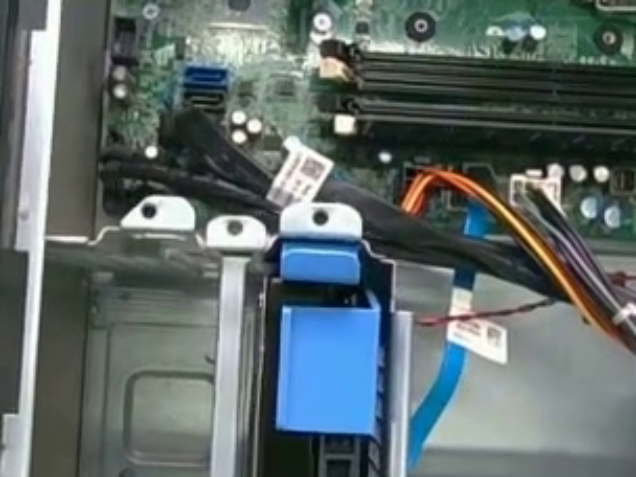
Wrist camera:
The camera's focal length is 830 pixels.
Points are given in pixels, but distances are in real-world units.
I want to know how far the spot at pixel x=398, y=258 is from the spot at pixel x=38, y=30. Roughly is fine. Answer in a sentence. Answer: Going straight from the spot at pixel x=398, y=258 to the spot at pixel x=38, y=30 covers 138 millimeters.
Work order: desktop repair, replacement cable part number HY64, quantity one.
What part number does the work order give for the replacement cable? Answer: The replacement cable's part number is HY64.
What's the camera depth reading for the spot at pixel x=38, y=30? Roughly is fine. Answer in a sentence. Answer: The spot at pixel x=38, y=30 sits 166 millimeters from the camera.
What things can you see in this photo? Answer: A green circuit board, black memory slots, bundled cables, white labels, metal brackets and a blue plastic piece.
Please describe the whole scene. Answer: This looks like the inside of an open desktop computer, with a green circuit board across the top. Black, orange and blue cables run across the middle, some with white labels. Below them are metal brackets, a bright blue plastic piece and bare metal panels.
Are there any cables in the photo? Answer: Yes, there are.
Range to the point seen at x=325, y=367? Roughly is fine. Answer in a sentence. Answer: Seen from the camera, the point seen at x=325, y=367 lies at a depth of 173 millimeters.
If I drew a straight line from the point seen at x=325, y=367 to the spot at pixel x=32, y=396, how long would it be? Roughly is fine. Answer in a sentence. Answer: distance from the point seen at x=325, y=367 to the spot at pixel x=32, y=396 is roughly 59 millimeters
